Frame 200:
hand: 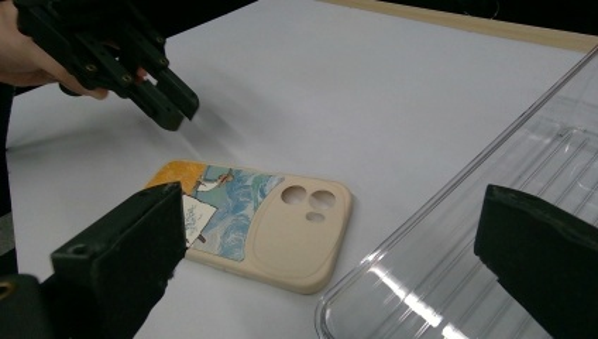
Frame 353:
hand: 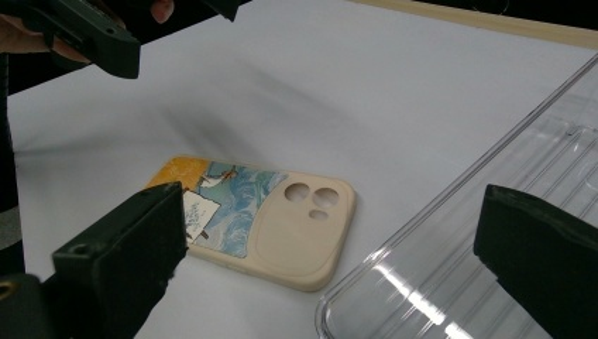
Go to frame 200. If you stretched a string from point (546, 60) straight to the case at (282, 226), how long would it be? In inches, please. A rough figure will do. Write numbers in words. twelve inches
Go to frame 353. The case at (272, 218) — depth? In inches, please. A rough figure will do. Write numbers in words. eight inches
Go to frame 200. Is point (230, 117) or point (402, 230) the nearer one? point (402, 230)
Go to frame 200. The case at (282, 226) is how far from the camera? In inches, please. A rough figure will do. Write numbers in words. eight inches
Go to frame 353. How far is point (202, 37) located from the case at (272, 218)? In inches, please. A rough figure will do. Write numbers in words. sixteen inches
